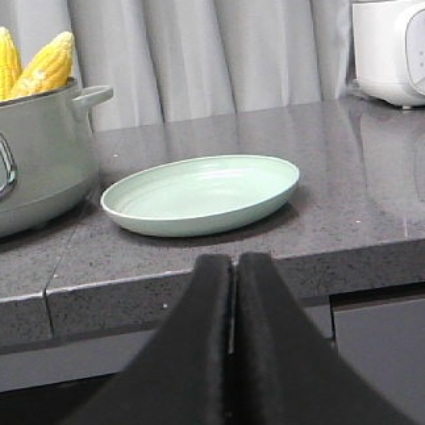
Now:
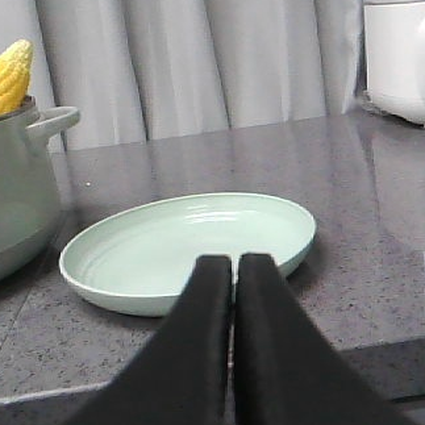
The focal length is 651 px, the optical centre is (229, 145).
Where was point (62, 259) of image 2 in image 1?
[103, 200]
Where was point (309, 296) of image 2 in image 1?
[293, 223]
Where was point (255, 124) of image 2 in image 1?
[258, 108]
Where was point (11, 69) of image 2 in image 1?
[58, 54]
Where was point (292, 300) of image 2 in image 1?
on the gripper
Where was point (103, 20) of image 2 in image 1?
[125, 17]
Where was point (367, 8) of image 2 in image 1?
[355, 6]
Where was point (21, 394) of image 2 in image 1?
[80, 284]
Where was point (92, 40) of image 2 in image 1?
[116, 34]
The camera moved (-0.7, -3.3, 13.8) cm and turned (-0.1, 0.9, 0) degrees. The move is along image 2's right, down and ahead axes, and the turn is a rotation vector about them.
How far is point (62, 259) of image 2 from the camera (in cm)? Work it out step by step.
Same point in image 1: (103, 200)
Lens distortion: small
With the camera's turn undone = (103, 200) rotated by (0.1, -0.9, 0) degrees = (92, 199)
Disparity in y = 199 - 259 = -60 px
Pixels from centre = 199 - 145 = 54 px
Depth = (focal length * move down - pixels from centre * move ahead) / disparity = (651 * (-3.3) - 54 * 13.8) / (-60) = (-2148.3 - 745.2) / (-60) = -2893.5 / (-60) = 48.2 cm
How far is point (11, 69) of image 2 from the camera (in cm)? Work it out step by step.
Same point in image 1: (58, 54)
Lens distortion: small
With the camera's turn undone = (58, 54) rotated by (0.1, -0.9, 0) degrees = (47, 52)
Disparity in x = 47 - 11 = 36 px
Pixels from centre = 47 - 229 = -182 px
Depth = (focal length * move right - pixels from centre * move ahead) / disparity = (651 * (-0.7) - (-182) * 13.8) / 36 = (-455.7 - (-2511.6)) / 36 = 2055.9 / 36 = 57.1 cm
